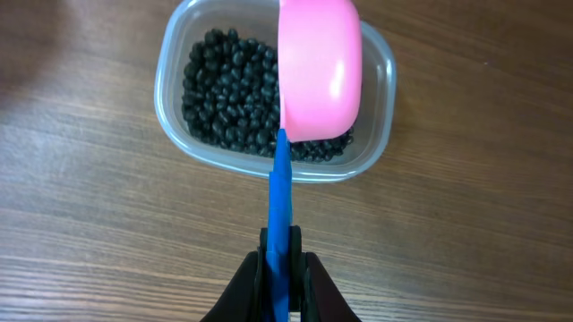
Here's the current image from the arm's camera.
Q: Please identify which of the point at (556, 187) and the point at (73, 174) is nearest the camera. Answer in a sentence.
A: Weighing the point at (556, 187) against the point at (73, 174) for camera distance, the nearer is the point at (73, 174).
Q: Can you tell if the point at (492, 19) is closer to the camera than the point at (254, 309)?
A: No.
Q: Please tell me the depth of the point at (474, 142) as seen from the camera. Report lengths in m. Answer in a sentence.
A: Measured from the camera, the point at (474, 142) is 0.304 meters away.
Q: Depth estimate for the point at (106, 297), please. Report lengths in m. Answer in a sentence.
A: The camera's distance to the point at (106, 297) comes out to 0.237 meters.
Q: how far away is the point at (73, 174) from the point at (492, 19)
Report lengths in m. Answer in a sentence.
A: The point at (73, 174) lies at a distance from the point at (492, 19) of about 0.439 meters.
